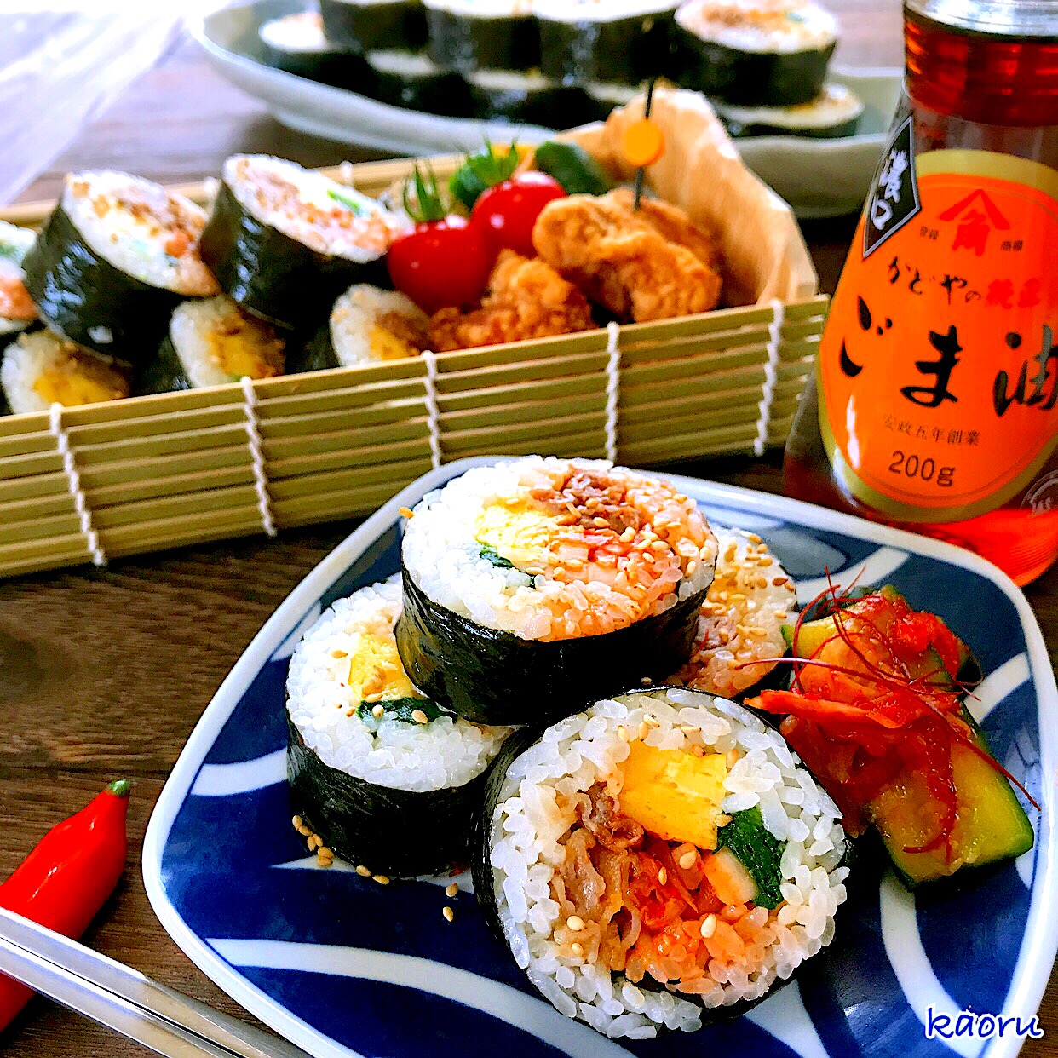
Set the gripper width for the sliced kimbap roll at column 658, row 862: how wide is it? Answer: approx. 2.2 in
Set the gripper width for the toothpick with orange tip: how wide is it? Answer: approx. 0.4 in
Set the gripper width for the bamboo mat string at column 75, row 484: how wide is it? Answer: approx. 0.1 in
Please estimate how far the sliced kimbap roll at column 658, row 862 lies from the fried chicken piece at column 629, row 254. Answer: approx. 6.0 in
Q: distance between the bamboo mat string at column 75, row 484 and the toothpick with orange tip at column 642, row 143? Answer: approx. 5.8 in
If you measured the fried chicken piece at column 629, row 254 with a tape, what would you get along its longest side? Answer: approx. 1.8 in
Camera-wise, the sliced kimbap roll at column 658, row 862 or the bamboo mat string at column 75, row 484, which is closer? Answer: the sliced kimbap roll
